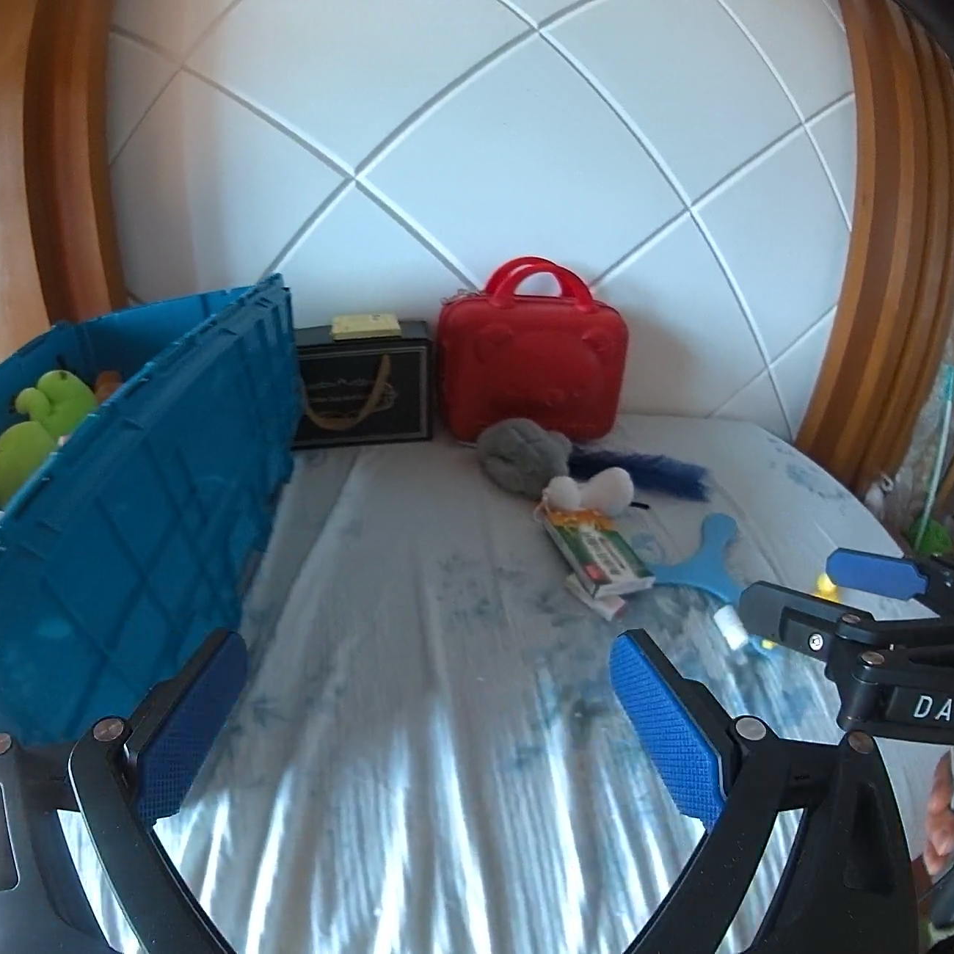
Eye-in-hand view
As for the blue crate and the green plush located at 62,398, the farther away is the green plush.
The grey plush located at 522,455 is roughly 14 centimetres across.
